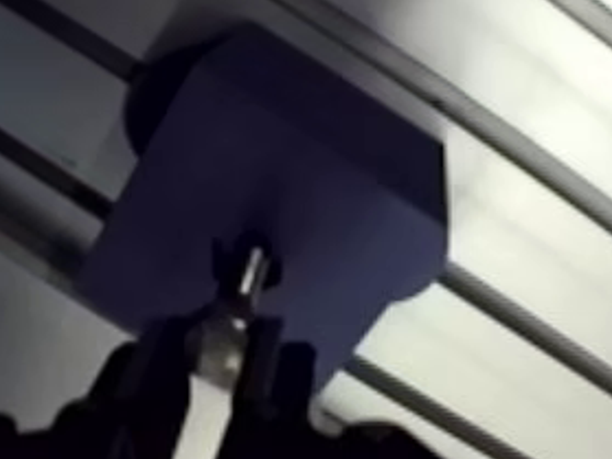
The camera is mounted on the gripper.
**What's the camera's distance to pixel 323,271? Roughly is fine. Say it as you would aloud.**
Two hundred fifteen millimetres

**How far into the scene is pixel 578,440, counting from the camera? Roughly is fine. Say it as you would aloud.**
Three hundred four millimetres

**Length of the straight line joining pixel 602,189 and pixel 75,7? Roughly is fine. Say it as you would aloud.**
One hundred eighty-five millimetres

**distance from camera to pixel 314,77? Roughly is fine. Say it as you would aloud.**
Two hundred forty-seven millimetres

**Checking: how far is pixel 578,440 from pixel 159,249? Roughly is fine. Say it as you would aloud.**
One hundred eighty-two millimetres

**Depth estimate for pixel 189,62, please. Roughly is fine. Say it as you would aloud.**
Two hundred sixty millimetres

